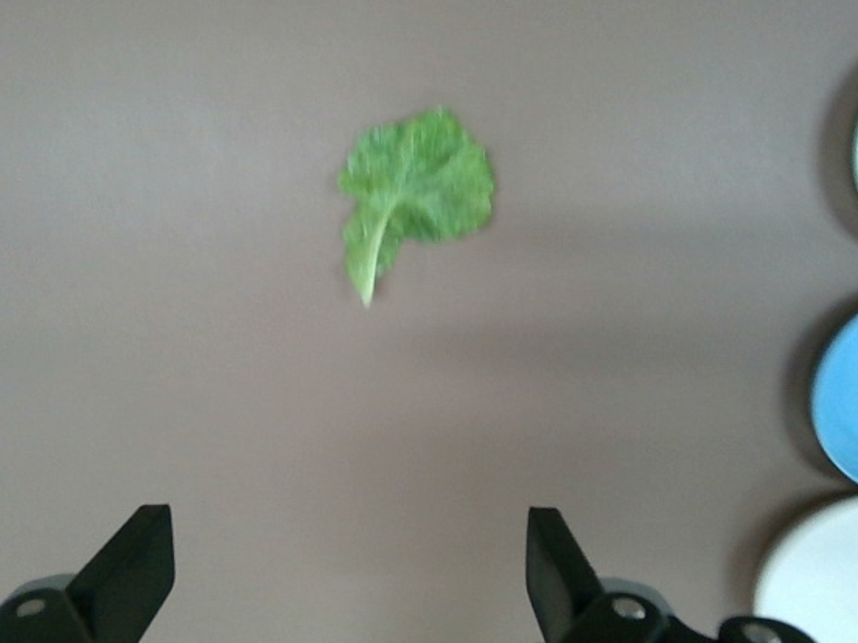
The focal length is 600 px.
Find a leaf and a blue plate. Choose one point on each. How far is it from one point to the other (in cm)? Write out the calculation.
Leaf: pixel (418, 176), depth ≈ 51.3 cm
Blue plate: pixel (846, 381), depth ≈ 54.8 cm
Offset in the image plane ≈ 43.3 cm
Depth offset = 54.8 - 51.3 = 3.5 cm
Total distance = sqrt(offset in the image plane^2 + depth offset^2) = sqrt(43.3^2 + 3.5^2) = 43.4 cm
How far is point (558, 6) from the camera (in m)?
0.499
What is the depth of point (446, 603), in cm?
60.6
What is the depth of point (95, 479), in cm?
58.2
